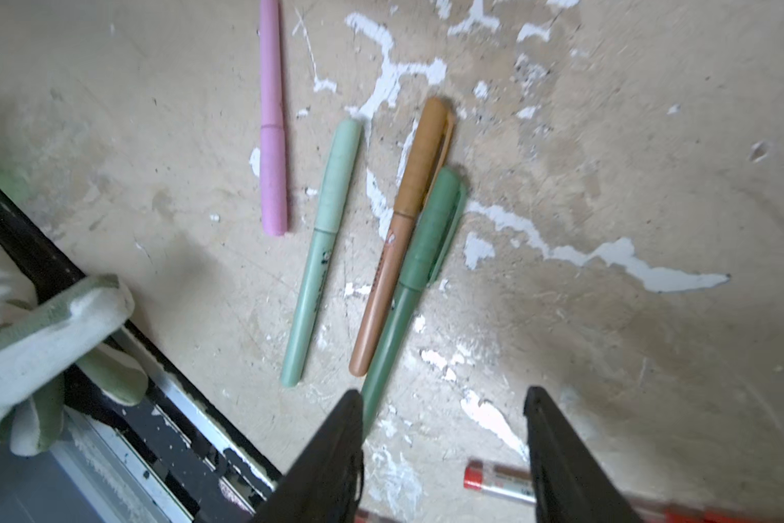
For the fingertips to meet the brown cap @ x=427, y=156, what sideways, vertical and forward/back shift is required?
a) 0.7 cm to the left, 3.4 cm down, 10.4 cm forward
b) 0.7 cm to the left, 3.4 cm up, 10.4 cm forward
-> b
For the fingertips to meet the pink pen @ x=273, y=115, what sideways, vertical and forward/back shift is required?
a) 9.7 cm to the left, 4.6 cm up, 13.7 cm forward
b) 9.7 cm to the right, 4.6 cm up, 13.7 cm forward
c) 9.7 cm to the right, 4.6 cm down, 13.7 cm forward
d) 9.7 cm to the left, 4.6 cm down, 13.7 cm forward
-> a
